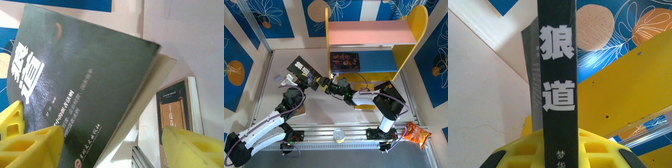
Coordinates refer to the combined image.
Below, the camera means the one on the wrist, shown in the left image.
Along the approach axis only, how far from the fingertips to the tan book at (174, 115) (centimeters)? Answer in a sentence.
Depth-wise, along the approach, the tan book at (174, 115) lies in front of the fingers by 17.1 cm.
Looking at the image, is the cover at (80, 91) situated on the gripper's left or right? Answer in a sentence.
Relative to my fingers, the cover at (80, 91) is on my left.
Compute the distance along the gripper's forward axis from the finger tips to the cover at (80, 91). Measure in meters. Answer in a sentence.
The forward distance from the fingertips along the gripper's pointing direction to the cover at (80, 91) is 0.011 m.
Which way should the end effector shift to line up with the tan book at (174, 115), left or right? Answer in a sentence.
To bring the tool in line with the tan book at (174, 115), nudge it right.
